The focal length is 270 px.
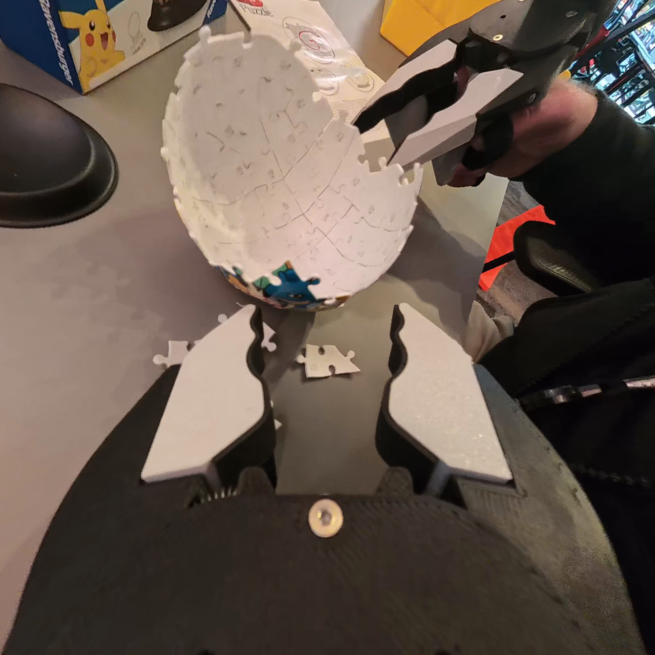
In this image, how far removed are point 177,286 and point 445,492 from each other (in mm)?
171

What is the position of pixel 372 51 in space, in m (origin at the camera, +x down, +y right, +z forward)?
(-0.380, 0.062, 0.378)

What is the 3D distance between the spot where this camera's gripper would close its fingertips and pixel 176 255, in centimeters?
10.7

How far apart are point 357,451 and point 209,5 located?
15.44 inches

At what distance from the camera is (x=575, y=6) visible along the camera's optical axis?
0.585ft

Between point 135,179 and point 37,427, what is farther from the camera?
point 135,179

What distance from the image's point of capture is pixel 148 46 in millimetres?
208

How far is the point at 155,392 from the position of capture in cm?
7.9

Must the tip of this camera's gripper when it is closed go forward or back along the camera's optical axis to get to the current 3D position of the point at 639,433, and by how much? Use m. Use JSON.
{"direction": "forward", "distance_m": 0.027}

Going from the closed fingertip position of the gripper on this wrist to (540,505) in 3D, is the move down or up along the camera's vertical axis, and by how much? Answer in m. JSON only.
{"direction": "down", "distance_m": 0.045}

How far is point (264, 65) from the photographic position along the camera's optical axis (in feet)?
0.454

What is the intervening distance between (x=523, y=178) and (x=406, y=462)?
0.330 meters

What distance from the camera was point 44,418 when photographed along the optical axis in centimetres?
12.5

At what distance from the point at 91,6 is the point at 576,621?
0.307m

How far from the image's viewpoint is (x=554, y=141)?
224 millimetres

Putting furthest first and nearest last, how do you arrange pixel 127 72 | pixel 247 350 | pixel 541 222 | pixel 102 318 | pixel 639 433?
pixel 541 222
pixel 127 72
pixel 639 433
pixel 102 318
pixel 247 350

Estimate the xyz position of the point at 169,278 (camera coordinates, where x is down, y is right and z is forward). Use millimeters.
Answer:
(-30, -97, 168)

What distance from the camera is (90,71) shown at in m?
0.176

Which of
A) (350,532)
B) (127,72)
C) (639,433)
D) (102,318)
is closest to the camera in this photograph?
(350,532)

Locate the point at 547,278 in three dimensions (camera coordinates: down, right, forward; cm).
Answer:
(-4.8, 21.4, 26.8)

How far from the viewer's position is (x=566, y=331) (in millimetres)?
226

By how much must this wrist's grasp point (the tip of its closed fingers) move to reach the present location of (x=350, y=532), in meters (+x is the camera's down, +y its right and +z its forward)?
(0.045, 0.004, -0.095)

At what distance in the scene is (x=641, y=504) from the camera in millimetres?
154

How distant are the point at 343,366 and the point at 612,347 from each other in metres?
0.200

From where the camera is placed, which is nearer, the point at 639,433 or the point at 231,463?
the point at 231,463

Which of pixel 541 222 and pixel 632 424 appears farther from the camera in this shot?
pixel 541 222

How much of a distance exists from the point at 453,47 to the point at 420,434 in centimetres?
27.8
